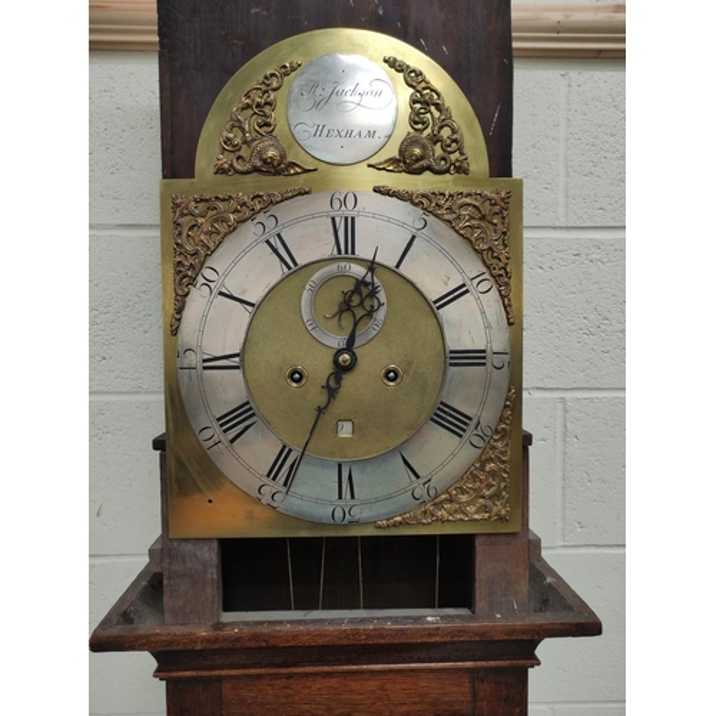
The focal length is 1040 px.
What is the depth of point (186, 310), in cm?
88.8
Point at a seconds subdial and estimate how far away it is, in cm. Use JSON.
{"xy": [347, 308], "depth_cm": 89.5}
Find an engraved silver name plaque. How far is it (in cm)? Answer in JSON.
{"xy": [342, 108], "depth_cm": 89.0}
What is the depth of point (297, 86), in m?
0.890
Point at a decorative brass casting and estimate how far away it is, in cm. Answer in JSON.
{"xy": [209, 232], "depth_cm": 88.7}
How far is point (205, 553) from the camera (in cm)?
89.5
